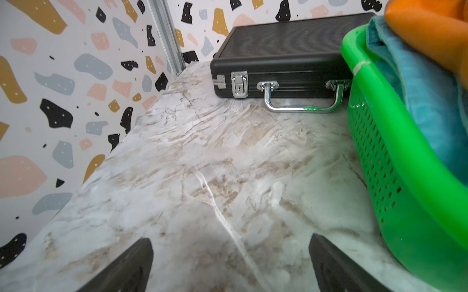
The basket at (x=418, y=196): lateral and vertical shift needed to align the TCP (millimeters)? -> 88 millimetres right / 34 millimetres up.
